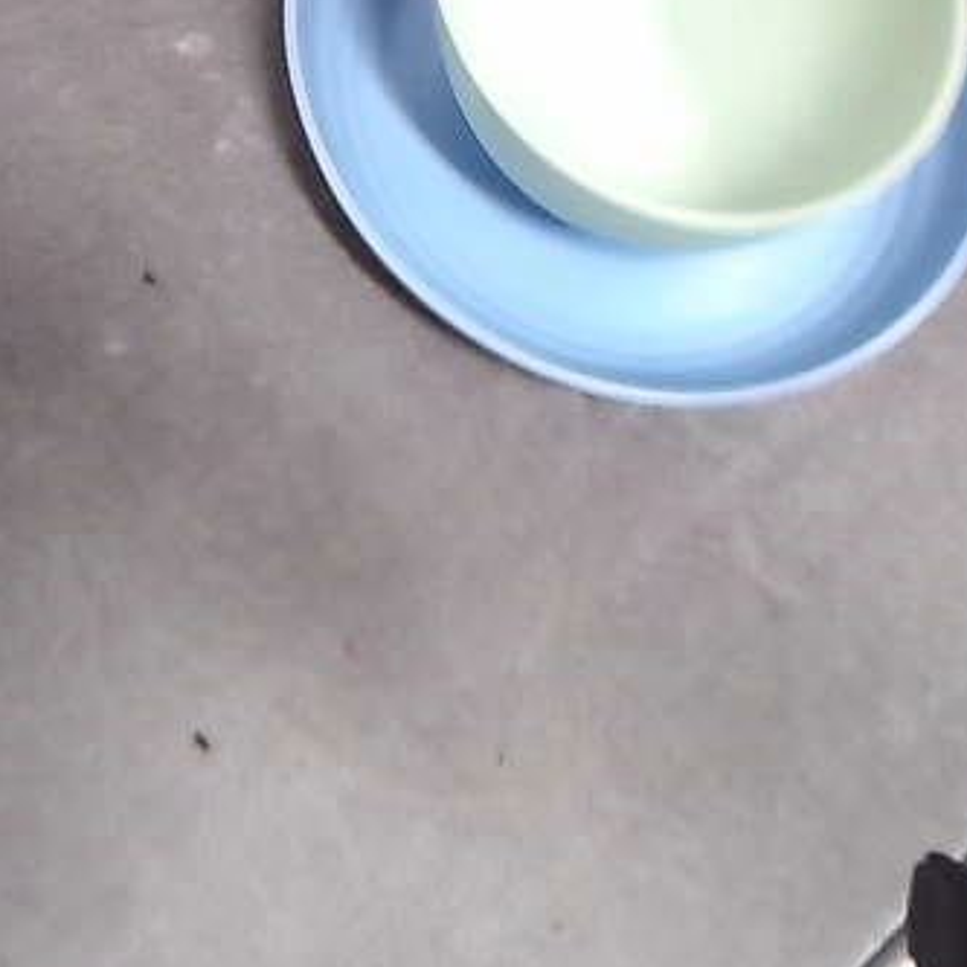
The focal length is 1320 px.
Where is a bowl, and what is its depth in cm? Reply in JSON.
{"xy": [692, 65], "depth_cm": 38.7}
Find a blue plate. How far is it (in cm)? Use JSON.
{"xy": [765, 317], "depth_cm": 36.8}
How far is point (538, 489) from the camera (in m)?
0.351
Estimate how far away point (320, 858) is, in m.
0.322
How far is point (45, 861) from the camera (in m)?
0.311
